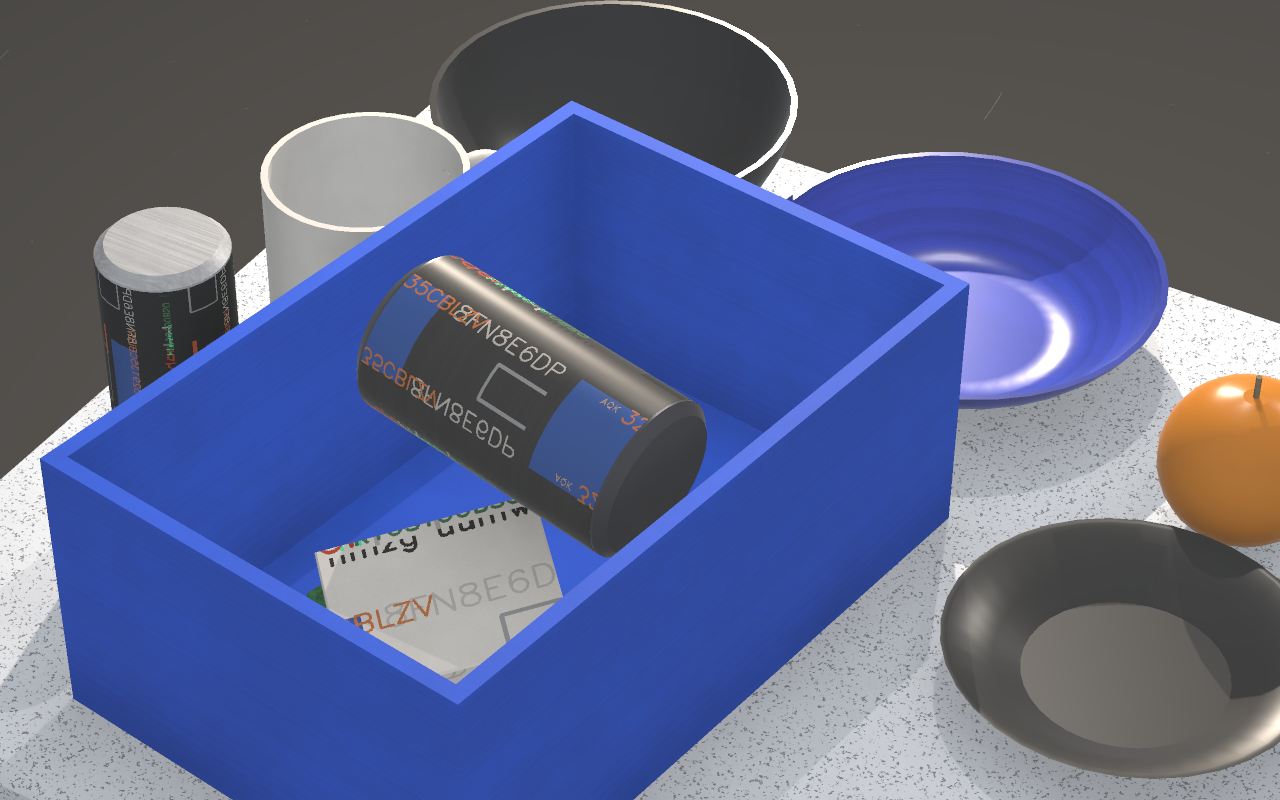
Of the surface at [283, 412] and the surface at [1010, 154], the lower depth value goes to the surface at [283, 412].
The surface at [633, 218] is at a depth of 4 feet.
Out of the bowl at [1019, 262] and the can at [530, 403], the one further from the camera is the bowl.
Seen from the camera, the surface at [251, 160] lies at a depth of 9 feet.
The plate at [1120, 647] has a depth from the camera of 4 feet.
The camera is separated from the surface at [858, 85] by 9 feet.
The distance between the lens and the surface at [230, 695] is 4 feet.
